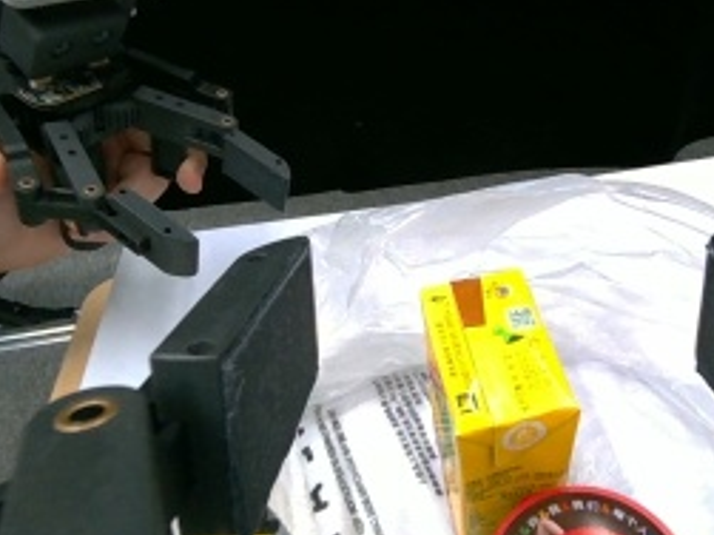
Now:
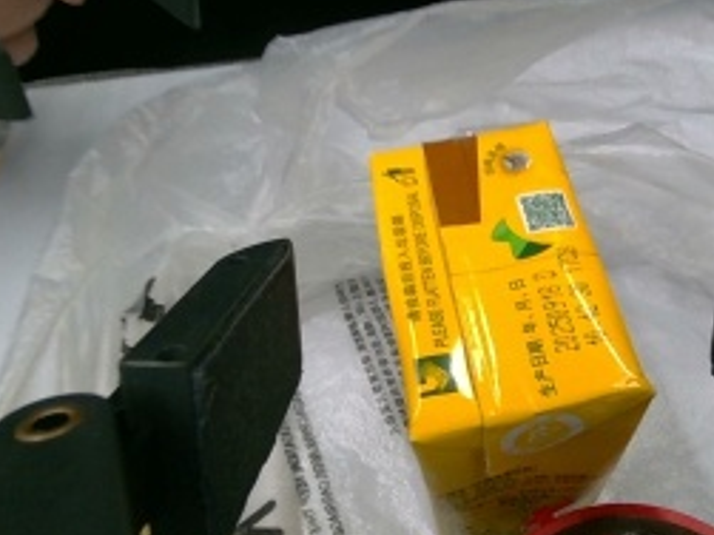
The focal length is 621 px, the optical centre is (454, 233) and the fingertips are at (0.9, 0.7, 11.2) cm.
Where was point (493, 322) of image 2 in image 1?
[496, 376]
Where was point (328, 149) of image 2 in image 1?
[379, 284]
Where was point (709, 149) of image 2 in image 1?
[626, 279]
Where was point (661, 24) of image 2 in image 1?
[586, 205]
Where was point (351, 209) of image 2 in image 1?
[392, 324]
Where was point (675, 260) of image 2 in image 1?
[614, 355]
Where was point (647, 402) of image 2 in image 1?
[578, 415]
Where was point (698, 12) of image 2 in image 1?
[607, 198]
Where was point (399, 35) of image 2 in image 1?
[425, 212]
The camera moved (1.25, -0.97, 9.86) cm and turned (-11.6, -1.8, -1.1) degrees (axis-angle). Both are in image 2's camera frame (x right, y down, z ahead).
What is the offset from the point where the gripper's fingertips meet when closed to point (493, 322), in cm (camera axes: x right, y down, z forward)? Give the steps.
Match in image 1: (496, 376)
Lens distortion: small
Corrected for the turn = (496, 376) rotated by (11.6, 1.8, 1.1) degrees = (513, 249)
Parallax in y = 249 - 322 = -73 px
Pixels from centre = 249 - 233 = 16 px
Depth = (focal length * move down - pixels from centre * move ahead) / parallax = (621 * (-0.97) - 16 * 9.86) / (-73) = (-602.37 - 157.76) / (-73) = -760.13 / (-73) = 10.4 cm
Right of the camera = (x - centre x) * depth / focal length = (493 - 454) * 10.4 / 621 = 0.7 cm
Down from the camera = (y - centre y) * depth / focal length = (322 - 233) * 10.4 / 621 = 1.5 cm
Offset = (right, down, depth) - fingertips = (0.7, 1.5, 10.4) - (0.9, 0.7, 11.2) = (-0.2, 0.8, -0.8) cm
Between the fingers? yes
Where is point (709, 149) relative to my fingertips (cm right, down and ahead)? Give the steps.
Match in image 1: (626, 279)
Lens distortion: small
Corrected for the turn = (626, 279) rotated by (11.6, 1.8, 1.1) degrees = (648, 156)
Parallax in x = 648 - 709 = -61 px
Pixels from centre = 648 - 454 = 194 px
Depth = (focal length * move right - pixels from centre * move ahead) / parallax = (621 * 1.25 - 194 * 9.86) / (-61) = (776.25 - 1912.84) / (-61) = -1136.59 / (-61) = 18.6 cm
Right of the camera = (x - centre x) * depth / focal length = (709 - 454) * 18.6 / 621 = 7.6 cm
Down from the camera = (y - centre y) * depth / focal length = (149 - 233) * 18.6 / 621 = -2.5 cm
Offset = (right, down, depth) - fingertips = (7.6, -2.5, 18.6) - (0.9, 0.7, 11.2) = (6.7, -3.2, 7.4) cm
Between the fingers? no
